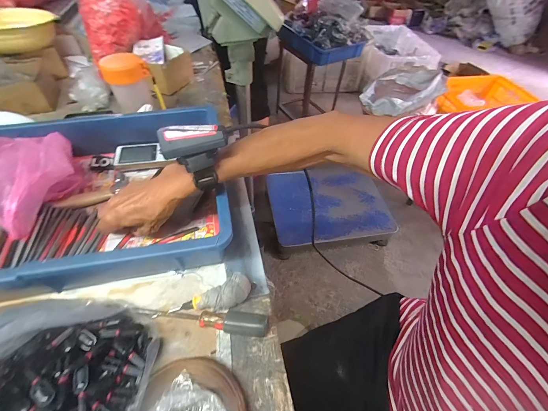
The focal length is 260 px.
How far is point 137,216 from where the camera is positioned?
1.001 feet

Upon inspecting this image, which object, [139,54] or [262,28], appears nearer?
[262,28]

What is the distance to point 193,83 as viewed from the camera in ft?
2.11

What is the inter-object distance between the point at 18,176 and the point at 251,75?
510 millimetres

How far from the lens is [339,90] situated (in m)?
1.93

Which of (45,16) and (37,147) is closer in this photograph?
(37,147)

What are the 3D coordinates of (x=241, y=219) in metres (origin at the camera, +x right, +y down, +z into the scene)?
(-0.050, 0.021, 0.393)

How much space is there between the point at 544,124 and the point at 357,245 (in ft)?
3.22

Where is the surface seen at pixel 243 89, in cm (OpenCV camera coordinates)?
(-7.8, -30.0, 66.1)

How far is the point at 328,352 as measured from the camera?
1.276 ft

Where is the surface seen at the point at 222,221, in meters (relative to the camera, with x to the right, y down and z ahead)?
(-0.061, 0.018, 0.302)

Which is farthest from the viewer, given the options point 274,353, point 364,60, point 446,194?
point 364,60

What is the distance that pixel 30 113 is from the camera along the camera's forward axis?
0.56 metres

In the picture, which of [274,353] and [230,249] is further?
[230,249]

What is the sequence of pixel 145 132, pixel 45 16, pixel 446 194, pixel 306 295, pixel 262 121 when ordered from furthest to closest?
1. pixel 262 121
2. pixel 306 295
3. pixel 45 16
4. pixel 145 132
5. pixel 446 194

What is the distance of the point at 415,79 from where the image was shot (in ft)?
4.08

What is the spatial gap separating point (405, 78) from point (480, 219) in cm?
133.2

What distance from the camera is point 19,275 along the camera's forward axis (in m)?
0.26

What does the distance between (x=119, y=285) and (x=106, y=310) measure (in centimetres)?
4.9

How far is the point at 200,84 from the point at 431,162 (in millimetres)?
603

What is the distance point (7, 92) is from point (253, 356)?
2.283ft

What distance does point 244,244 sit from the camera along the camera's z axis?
0.36 meters

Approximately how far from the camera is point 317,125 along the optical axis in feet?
0.93
